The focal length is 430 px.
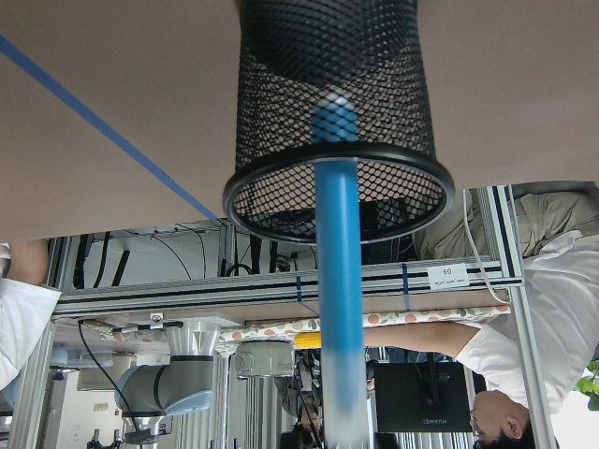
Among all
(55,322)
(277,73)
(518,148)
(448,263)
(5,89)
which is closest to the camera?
(277,73)

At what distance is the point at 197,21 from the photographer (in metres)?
0.21

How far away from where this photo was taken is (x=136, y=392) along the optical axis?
4.059 ft

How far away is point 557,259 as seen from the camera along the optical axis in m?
1.09

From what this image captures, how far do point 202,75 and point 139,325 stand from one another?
1.06 meters

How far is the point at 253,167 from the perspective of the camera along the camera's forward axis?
0.15 meters

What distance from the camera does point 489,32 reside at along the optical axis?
22.0 centimetres

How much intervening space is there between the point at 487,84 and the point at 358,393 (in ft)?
0.68

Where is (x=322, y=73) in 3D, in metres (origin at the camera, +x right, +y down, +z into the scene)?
(0.008, -0.054, 0.157)

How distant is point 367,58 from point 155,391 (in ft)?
4.16

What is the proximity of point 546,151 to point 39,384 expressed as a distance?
126.5cm

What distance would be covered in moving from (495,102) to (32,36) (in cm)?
26.8

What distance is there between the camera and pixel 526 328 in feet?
3.15

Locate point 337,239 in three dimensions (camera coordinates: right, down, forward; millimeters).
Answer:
(12, 6, 143)

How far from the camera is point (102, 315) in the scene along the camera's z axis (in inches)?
46.88

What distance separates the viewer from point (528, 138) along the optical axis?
321mm

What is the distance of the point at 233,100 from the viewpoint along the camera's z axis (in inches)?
10.59

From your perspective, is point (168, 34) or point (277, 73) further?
point (168, 34)

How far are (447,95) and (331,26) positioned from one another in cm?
13.5

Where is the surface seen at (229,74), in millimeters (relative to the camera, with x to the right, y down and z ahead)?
(-40, -85, 246)

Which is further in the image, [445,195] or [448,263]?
[448,263]

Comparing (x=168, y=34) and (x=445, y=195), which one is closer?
(x=445, y=195)

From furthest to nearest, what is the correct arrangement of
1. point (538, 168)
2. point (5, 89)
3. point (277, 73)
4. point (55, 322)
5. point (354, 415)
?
point (55, 322), point (538, 168), point (5, 89), point (277, 73), point (354, 415)
